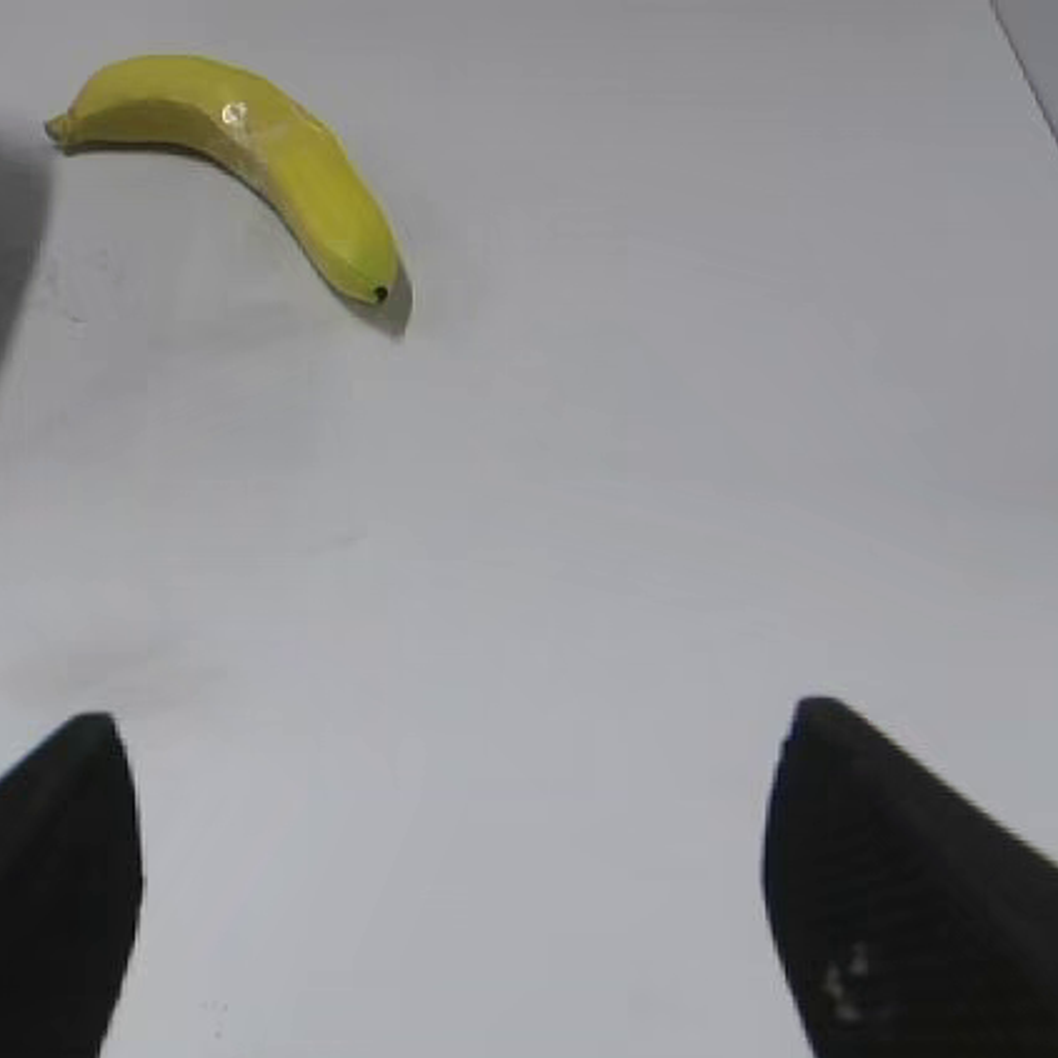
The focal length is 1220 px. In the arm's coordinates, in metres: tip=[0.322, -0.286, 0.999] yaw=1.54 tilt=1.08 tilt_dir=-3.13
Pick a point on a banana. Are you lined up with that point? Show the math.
Banana: at (248, 156)
Where the gripper would land if lowered straight down: below the picture
Error right in the picture ≈ -0.088 m
Error up in the picture ≈ 0.359 m
Picture right, in the arm's axes = (cos(yaw), sin(yaw)) = (cos(1.54), sin(1.54)) = (0.031, 1.000)
Picture up, in the arm's axes = (-sin(yaw), cos(yaw)) = (-1.000, 0.031)
Move = error right · picture right + error up · picture up = -0.088 · (0.031, 1.000) + 0.359 · (-1.000, 0.031) = (-0.362, -0.077) m
New position = tip + move = (0.322, -0.286) + (-0.362, -0.077) = (-0.040, -0.363) m
Distance to move = √((-0.362)² + (-0.077)²) = 0.370 m
Lined up (within 0.02 m)? 0.370 ≥ 0.02, so no
